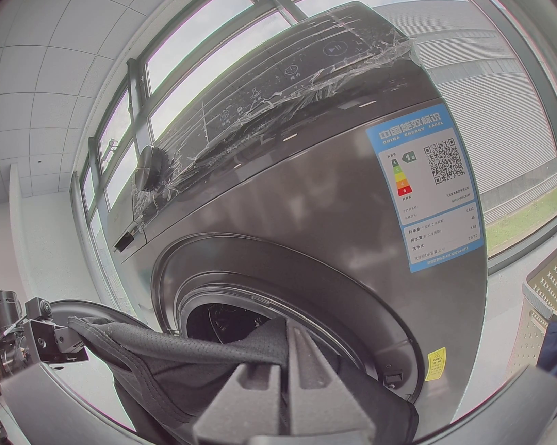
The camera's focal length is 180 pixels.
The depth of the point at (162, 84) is 1.087m.
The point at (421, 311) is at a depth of 0.109m.
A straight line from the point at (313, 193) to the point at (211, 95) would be 0.141m long.
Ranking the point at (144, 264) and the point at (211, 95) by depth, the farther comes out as the point at (144, 264).
